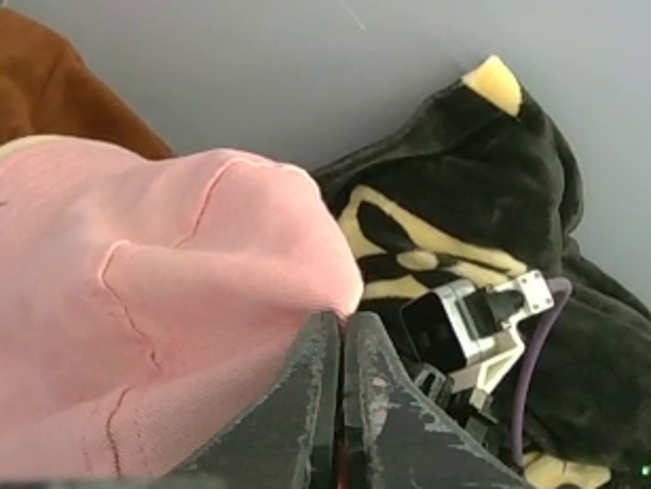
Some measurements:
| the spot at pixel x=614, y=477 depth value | 55 cm. |
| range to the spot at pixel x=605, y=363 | 53 cm. |
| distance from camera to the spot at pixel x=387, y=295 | 54 cm. |
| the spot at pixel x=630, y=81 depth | 55 cm. |
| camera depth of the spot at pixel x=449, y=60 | 59 cm. |
